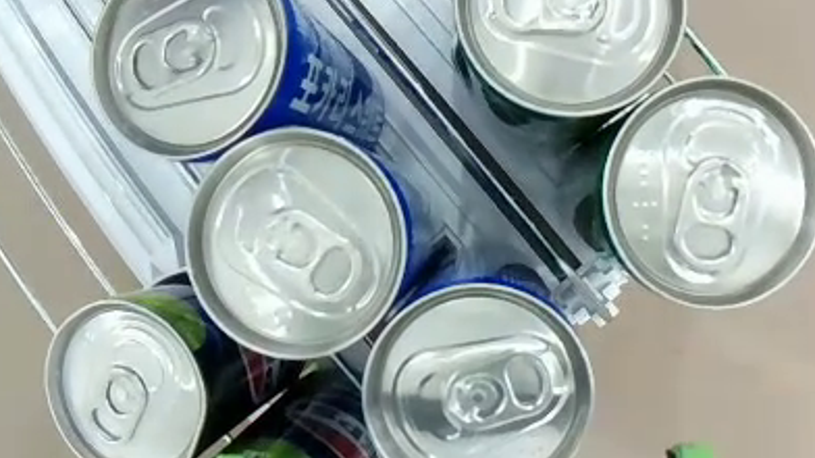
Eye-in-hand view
Estimate one of the cans's real width, not how big it looks in the image.
a: 12 millimeters
b: 25 millimeters
c: 51 millimeters
c: 51 millimeters
From this vantage point, how far off is the cans?
a: 336 millimeters
b: 40 millimeters
c: 165 millimeters
d: 81 millimeters
c: 165 millimeters
